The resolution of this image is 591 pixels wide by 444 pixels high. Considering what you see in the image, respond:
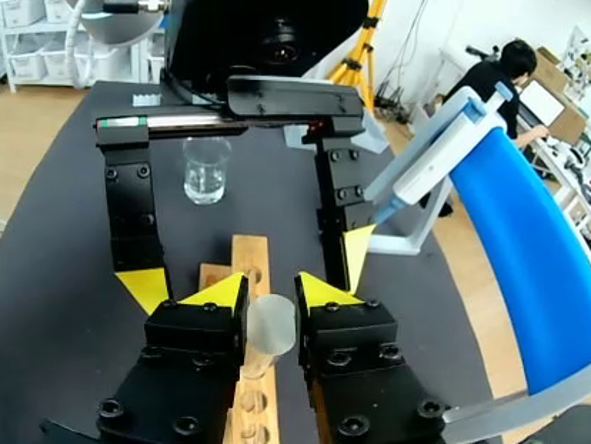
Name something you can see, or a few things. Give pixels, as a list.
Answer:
- stopper (270, 330)

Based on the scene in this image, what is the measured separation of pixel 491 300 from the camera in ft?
4.77

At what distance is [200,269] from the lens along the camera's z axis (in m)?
0.36

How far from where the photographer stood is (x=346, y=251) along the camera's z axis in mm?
151

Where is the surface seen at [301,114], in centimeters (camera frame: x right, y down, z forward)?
(0.3, -5.0, 13.5)

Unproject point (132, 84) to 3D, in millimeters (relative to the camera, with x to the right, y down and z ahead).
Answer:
(-371, -298, 557)

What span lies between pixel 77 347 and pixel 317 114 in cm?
33.5

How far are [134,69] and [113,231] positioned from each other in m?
1.98

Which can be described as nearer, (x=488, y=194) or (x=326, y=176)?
(x=326, y=176)

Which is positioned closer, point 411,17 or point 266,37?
point 266,37

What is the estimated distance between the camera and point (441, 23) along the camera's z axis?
196.7cm

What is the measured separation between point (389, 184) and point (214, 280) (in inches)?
9.10

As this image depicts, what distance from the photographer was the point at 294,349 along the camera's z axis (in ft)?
1.08

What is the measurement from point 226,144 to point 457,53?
2254mm

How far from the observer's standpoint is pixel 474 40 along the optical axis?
212.1 cm

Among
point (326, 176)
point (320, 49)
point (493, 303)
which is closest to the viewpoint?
point (320, 49)

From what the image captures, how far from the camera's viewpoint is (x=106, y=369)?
24.9cm

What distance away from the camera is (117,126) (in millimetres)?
102
